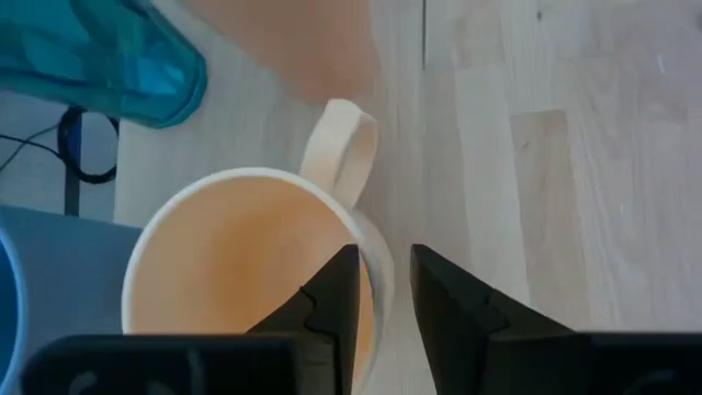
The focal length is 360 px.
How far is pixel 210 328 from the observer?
132 millimetres

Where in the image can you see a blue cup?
(17, 296)

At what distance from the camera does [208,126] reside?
8.45 inches

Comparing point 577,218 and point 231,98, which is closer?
point 231,98

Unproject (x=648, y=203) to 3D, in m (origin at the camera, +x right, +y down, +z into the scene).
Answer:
(0.248, 0.002, 0.295)

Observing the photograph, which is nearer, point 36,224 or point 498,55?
point 36,224

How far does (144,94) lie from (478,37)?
0.947ft

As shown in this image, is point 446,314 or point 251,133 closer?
point 446,314

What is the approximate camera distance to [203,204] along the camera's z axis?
0.118m

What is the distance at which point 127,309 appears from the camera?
0.358 feet

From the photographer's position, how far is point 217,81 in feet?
0.711

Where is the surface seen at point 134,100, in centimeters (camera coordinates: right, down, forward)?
(-12.2, -5.6, 19.5)

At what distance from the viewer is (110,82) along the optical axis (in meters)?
0.178

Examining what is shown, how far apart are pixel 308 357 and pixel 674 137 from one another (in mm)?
382

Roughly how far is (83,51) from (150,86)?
38mm

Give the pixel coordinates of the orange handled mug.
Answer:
(247, 273)

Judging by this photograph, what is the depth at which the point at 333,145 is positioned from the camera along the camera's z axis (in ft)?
0.384

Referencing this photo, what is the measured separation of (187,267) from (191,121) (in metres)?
0.123

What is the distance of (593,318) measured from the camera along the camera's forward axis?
0.295 metres
